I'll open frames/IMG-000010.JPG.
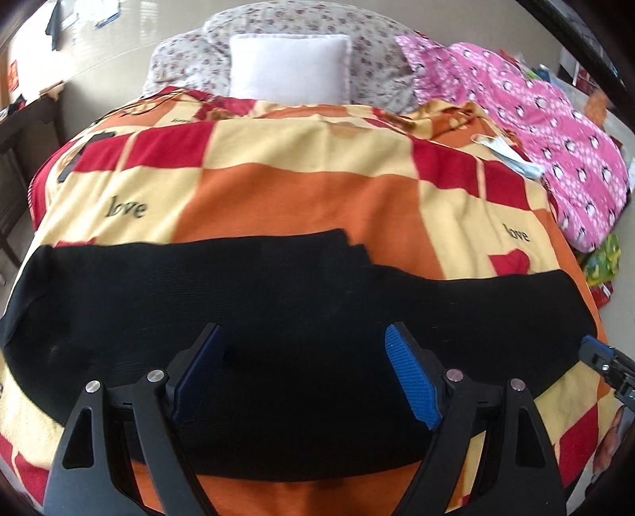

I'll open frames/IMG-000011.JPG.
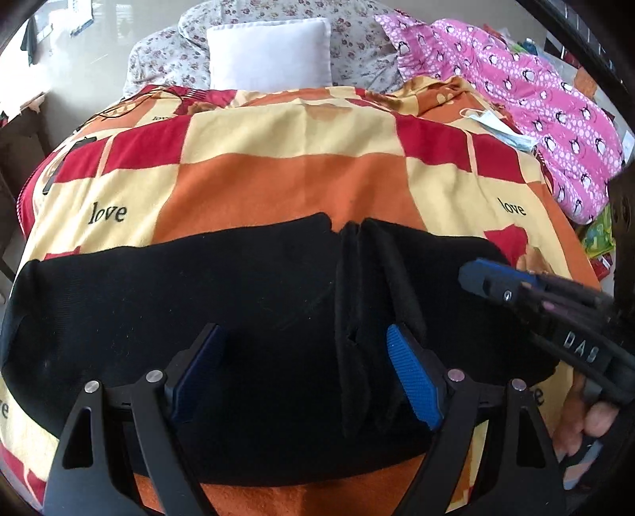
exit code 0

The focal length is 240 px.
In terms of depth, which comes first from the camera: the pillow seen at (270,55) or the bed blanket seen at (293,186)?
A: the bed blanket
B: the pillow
A
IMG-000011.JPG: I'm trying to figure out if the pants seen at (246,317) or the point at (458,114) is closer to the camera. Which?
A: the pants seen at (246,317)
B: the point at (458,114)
A
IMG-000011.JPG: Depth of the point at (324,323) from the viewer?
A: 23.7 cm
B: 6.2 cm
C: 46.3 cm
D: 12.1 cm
D
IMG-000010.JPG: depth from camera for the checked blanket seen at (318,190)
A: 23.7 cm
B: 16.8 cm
A
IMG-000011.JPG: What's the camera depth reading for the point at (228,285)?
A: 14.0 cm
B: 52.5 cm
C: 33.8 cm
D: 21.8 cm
A
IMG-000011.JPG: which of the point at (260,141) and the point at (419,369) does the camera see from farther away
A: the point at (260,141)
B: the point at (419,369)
A
